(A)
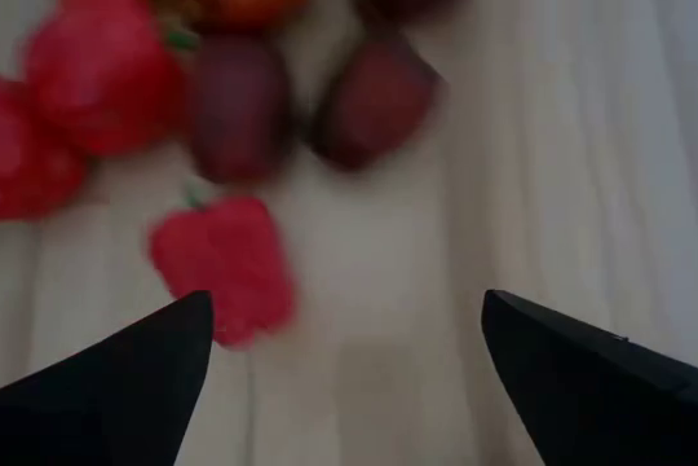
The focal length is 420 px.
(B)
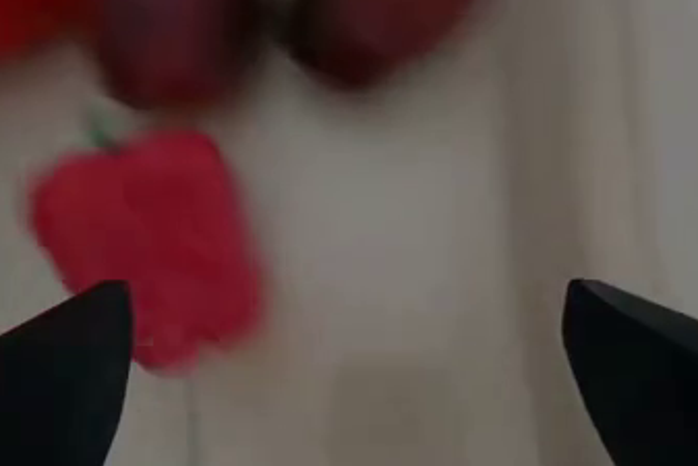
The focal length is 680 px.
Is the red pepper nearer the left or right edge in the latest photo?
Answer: Left.
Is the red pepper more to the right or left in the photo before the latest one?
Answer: Left.
